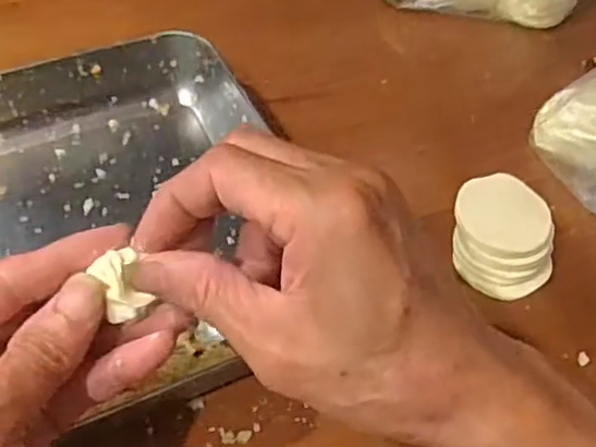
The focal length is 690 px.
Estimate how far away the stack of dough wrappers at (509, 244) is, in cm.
41.2
